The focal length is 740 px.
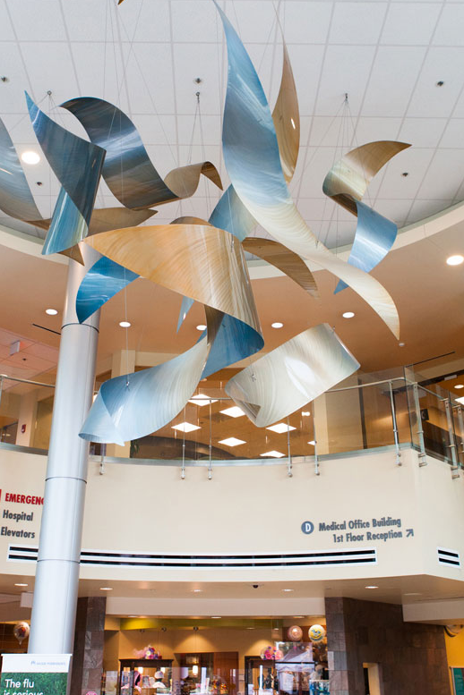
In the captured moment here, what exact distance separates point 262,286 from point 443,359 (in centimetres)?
593

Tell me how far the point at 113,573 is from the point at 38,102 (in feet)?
23.7

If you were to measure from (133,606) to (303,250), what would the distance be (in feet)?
34.9

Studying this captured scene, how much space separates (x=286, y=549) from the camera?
12.0m

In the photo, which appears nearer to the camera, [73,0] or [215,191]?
[73,0]

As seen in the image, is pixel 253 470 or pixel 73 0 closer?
pixel 73 0

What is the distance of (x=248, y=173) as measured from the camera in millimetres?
5176

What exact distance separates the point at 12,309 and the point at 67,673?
8.26 metres

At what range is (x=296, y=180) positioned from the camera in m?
11.3

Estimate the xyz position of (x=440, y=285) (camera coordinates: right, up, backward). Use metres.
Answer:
(3.83, 1.15, -13.70)

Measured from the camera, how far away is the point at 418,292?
45.9 feet

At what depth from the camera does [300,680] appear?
45.4 ft

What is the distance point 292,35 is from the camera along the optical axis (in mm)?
8558

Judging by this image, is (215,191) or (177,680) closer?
(215,191)

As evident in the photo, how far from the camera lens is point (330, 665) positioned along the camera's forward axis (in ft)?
44.5

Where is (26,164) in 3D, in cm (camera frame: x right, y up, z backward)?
(-305, 273, -1085)

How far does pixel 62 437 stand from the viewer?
10.7 metres

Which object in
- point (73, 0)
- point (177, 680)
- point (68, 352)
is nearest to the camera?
point (73, 0)

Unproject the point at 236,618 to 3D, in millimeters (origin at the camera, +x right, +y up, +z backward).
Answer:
(92, -5295, -14648)

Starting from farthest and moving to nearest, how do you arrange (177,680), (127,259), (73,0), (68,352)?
(177,680) > (68,352) > (73,0) > (127,259)

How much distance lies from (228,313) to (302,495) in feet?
25.8

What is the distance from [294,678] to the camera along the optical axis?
1390cm

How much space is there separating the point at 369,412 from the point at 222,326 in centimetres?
690
